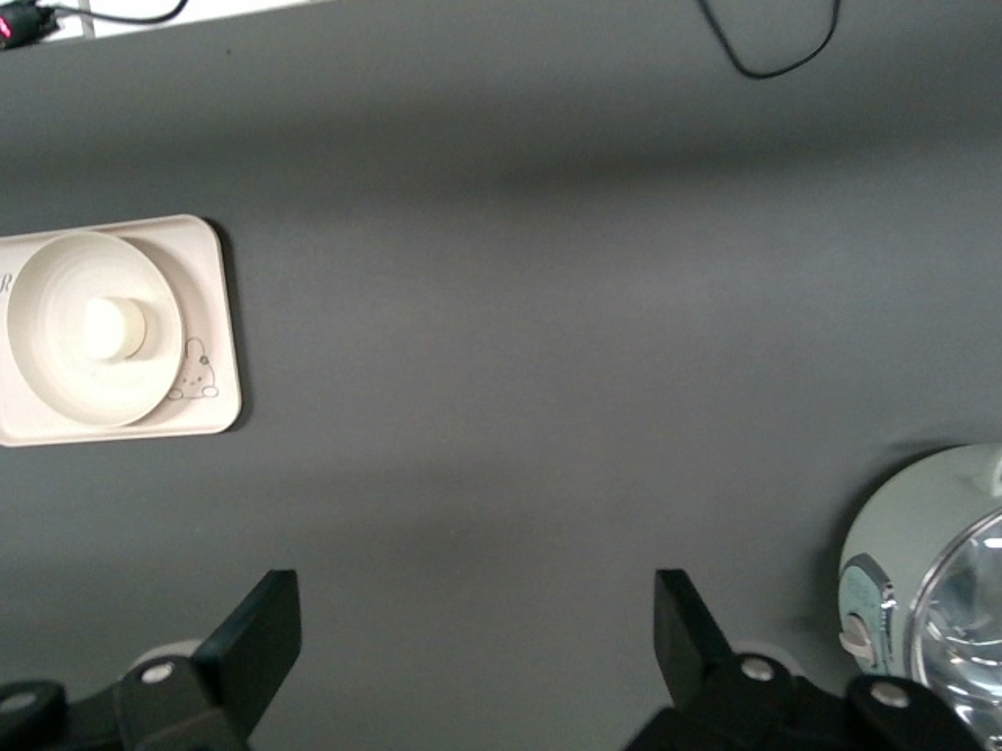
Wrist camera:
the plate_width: 0.19 m
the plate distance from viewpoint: 0.63 m
